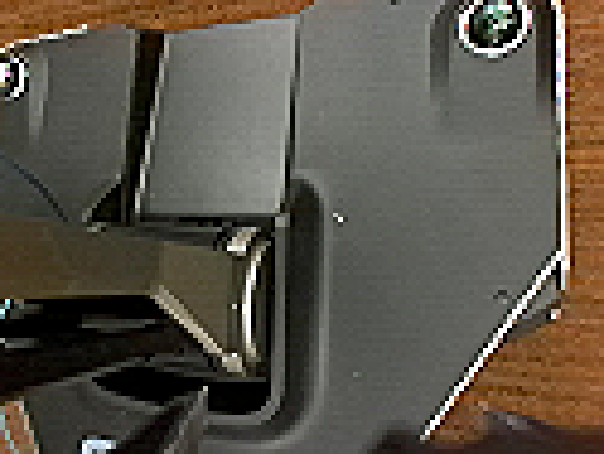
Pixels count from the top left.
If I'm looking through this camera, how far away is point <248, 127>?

The camera is 467 mm from point <248, 127>.

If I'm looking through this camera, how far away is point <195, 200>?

The camera is 469 mm from point <195, 200>.

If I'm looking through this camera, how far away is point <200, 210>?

The camera is 463 mm from point <200, 210>.

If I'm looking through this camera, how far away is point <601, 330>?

The camera is 589 mm from point <601, 330>.

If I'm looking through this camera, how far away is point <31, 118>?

The camera is 508 mm from point <31, 118>.

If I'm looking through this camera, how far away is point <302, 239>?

The camera is 402 mm from point <302, 239>.

